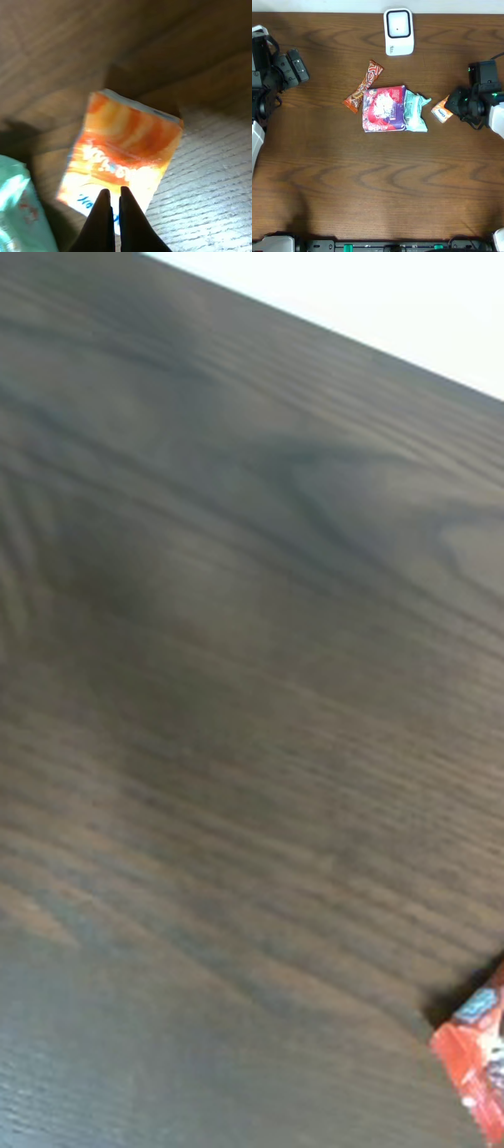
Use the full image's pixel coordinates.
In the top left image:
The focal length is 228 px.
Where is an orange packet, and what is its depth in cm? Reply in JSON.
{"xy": [122, 157], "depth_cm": 12.1}
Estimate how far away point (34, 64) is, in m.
0.164
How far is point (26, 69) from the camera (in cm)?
16.7
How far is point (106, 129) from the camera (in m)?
0.120
